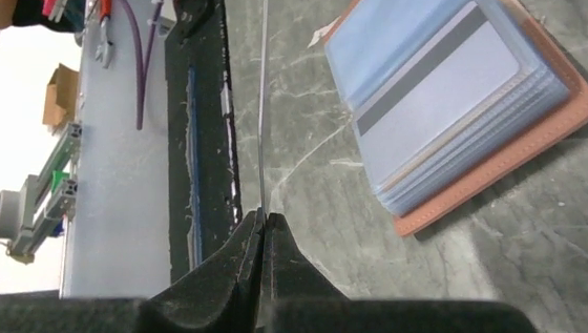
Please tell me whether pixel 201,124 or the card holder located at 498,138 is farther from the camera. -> Pixel 201,124
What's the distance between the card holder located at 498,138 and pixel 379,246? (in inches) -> About 3.6 inches
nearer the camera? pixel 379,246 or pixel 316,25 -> Pixel 379,246
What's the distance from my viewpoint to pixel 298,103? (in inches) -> About 13.1 inches
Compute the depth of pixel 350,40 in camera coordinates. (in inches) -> About 11.3 inches
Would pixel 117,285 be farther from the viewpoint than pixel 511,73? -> Yes
